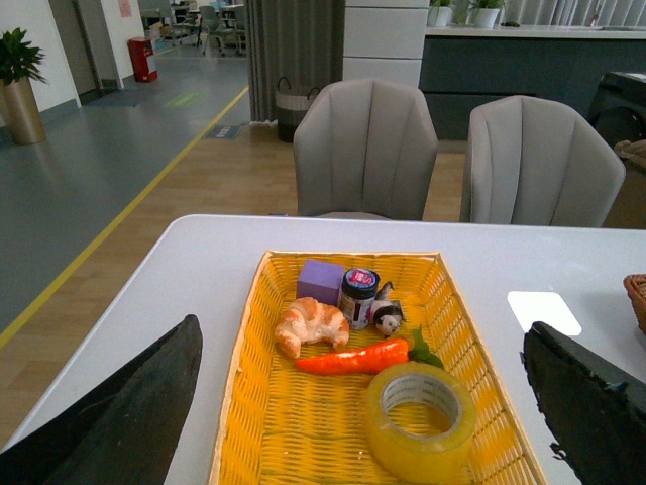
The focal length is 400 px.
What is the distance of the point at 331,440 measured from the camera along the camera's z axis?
1.407 ft

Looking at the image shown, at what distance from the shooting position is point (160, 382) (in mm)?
79

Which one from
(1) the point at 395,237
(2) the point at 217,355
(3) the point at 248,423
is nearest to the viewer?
(3) the point at 248,423

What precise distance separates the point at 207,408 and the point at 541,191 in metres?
1.071

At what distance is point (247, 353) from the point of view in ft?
1.500

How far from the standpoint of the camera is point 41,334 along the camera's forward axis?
5.262 ft

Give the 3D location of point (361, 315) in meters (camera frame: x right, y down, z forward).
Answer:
(0.053, 0.090, 0.545)

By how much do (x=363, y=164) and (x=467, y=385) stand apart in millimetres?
883

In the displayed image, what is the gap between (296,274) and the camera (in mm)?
628

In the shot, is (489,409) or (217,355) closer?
(489,409)

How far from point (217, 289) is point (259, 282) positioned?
13.7 centimetres

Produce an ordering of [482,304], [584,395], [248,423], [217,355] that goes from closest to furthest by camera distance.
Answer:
[584,395] < [248,423] < [217,355] < [482,304]

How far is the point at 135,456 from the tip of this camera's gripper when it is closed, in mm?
54

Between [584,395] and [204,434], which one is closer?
[584,395]

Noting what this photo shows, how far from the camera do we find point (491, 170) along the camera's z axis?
3.603ft

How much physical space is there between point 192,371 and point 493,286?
0.666 metres

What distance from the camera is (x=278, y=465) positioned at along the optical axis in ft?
1.322

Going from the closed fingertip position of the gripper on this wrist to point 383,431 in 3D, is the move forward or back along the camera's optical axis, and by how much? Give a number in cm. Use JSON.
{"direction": "forward", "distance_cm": 28.6}

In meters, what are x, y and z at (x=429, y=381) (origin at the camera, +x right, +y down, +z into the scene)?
(0.120, 0.149, 0.451)

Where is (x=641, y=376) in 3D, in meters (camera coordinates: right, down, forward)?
(0.416, 0.166, 0.521)

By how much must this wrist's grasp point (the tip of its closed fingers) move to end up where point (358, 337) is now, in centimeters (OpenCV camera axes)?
(4.1, 10.1, 45.2)

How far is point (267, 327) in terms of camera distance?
547 millimetres

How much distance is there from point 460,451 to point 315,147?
94.1cm

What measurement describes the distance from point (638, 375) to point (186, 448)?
569 mm

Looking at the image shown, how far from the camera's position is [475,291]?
667 millimetres

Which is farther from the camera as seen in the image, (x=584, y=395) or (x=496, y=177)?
(x=496, y=177)

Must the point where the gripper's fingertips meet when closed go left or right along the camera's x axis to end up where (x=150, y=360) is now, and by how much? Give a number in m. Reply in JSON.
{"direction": "left", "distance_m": 0.043}
